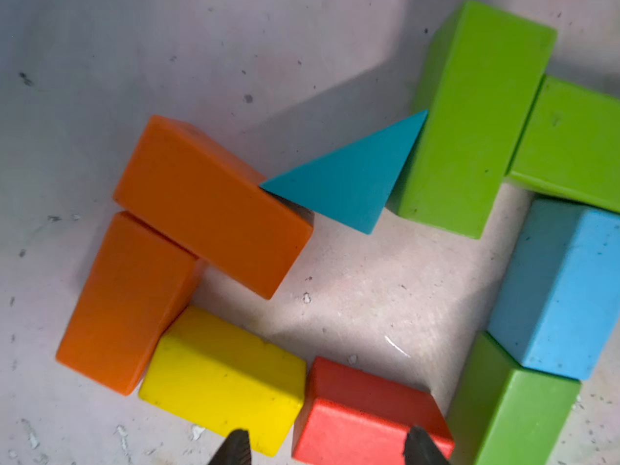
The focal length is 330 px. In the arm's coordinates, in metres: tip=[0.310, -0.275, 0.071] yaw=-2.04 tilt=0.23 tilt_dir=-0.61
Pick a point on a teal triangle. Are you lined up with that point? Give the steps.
Teal triangle: at (349, 180)
Going straight down, the gripper lands at: (324, 329)
Offset right in the image ≈ 0.008 m
Offset up in the image ≈ 0.064 m
Image right, in the arm's axes = (cos(yaw), sin(yaw)) = (cos(-2.04), sin(-2.04)) = (-0.452, -0.892)
Image up, in the arm's axes = (-sin(yaw), cos(yaw)) = (0.892, -0.452)
Move = offset right × image right + offset up × image up = 0.008 × (-0.452, -0.892) + 0.064 × (0.892, -0.452) = (0.053, -0.036) m
New position = tip + move = (0.310, -0.275) + (0.053, -0.036) = (0.363, -0.311) m
Length of the move = √(0.053² + (-0.036)²) = 0.064 m
Lined up (within 0.02 m)? 0.064 ≥ 0.02, so no
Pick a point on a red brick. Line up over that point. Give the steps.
Red brick: at (364, 419)
Going straight down, the gripper lands at: (324, 329)
Offset right in the image ≈ 0.015 m
Offset up in the image ≈ -0.024 m
Image right, in the arm's axes = (cos(yaw), sin(yaw)) = (cos(-2.04), sin(-2.04)) = (-0.452, -0.892)
Image up, in the arm's axes = (-sin(yaw), cos(yaw)) = (0.892, -0.452)
Move = offset right × image right + offset up × image up = 0.015 × (-0.452, -0.892) + (-0.024) × (0.892, -0.452) = (-0.028, -0.003) m
New position = tip + move = (0.310, -0.275) + (-0.028, -0.003) = (0.282, -0.278) m
Length of the move = √((-0.028)² + (-0.003)²) = 0.028 m
Lined up before moving (within 0.02 m)? 0.028 ≥ 0.02, so no
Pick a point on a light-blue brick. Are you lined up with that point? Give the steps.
Light-blue brick: at (572, 287)
Going straight down, the gripper lands at: (324, 329)
Offset right in the image ≈ 0.087 m
Offset up in the image ≈ 0.028 m
Image right, in the arm's axes = (cos(yaw), sin(yaw)) = (cos(-2.04), sin(-2.04)) = (-0.452, -0.892)
Image up, in the arm's axes = (-sin(yaw), cos(yaw)) = (0.892, -0.452)
Move = offset right × image right + offset up × image up = 0.087 × (-0.452, -0.892) + 0.028 × (0.892, -0.452) = (-0.014, -0.090) m
New position = tip + move = (0.310, -0.275) + (-0.014, -0.090) = (0.296, -0.365) m
Length of the move = √((-0.014)² + (-0.090)²) = 0.091 m
Lined up (within 0.02 m)? 0.091 ≥ 0.02, so no
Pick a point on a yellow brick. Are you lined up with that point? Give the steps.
Yellow brick: at (222, 378)
Going straight down, the gripper lands at: (324, 329)
Offset right in the image ≈ -0.038 m
Offset up in the image ≈ -0.003 m
Image right, in the arm's axes = (cos(yaw), sin(yaw)) = (cos(-2.04), sin(-2.04)) = (-0.452, -0.892)
Image up, in the arm's axes = (-sin(yaw), cos(yaw)) = (0.892, -0.452)
Move = offset right × image right + offset up × image up = -0.038 × (-0.452, -0.892) + (-0.003) × (0.892, -0.452) = (0.015, 0.035) m
New position = tip + move = (0.310, -0.275) + (0.015, 0.035) = (0.325, -0.240) m
Length of the move = √(0.015² + 0.035²) = 0.038 m
Lined up (within 0.02 m)? 0.038 ≥ 0.02, so no
